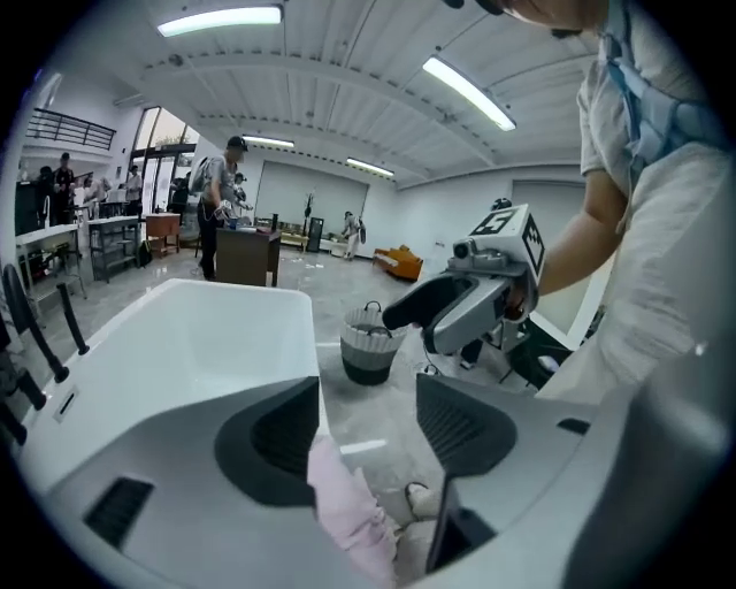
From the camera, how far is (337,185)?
183.99 inches

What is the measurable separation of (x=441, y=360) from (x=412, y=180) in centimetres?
510.1

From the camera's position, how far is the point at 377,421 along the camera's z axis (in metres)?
0.87

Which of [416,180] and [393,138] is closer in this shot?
[393,138]

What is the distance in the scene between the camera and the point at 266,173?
12.709 ft

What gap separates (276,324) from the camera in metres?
0.81

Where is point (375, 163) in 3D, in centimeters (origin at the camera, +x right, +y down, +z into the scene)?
(20.9, -357.1, 413.9)

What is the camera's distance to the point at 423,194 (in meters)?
4.40

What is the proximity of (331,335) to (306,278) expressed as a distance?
1.58m

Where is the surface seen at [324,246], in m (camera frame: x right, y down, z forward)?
(-1.437, -1.550, 5.594)

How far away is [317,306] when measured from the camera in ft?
6.71

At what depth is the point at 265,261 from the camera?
55.42 inches

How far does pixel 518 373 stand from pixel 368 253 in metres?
5.12

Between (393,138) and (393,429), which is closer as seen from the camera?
(393,429)

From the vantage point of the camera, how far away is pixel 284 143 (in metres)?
2.88

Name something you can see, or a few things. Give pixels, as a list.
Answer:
- cloth [346,512]

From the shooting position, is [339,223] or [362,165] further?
[339,223]

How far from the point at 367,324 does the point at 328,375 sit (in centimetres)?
47.3
